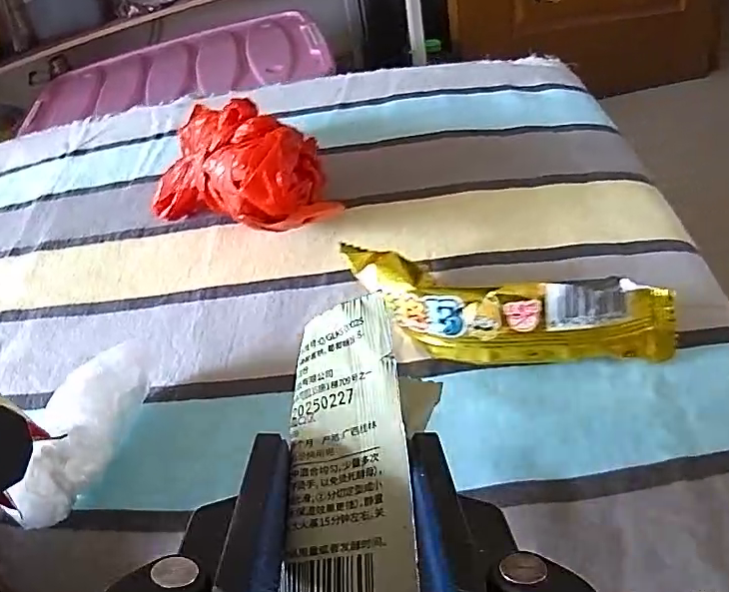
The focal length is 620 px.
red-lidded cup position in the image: red-lidded cup not visible
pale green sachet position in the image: (346, 489)
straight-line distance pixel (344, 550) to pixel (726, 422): 0.14m
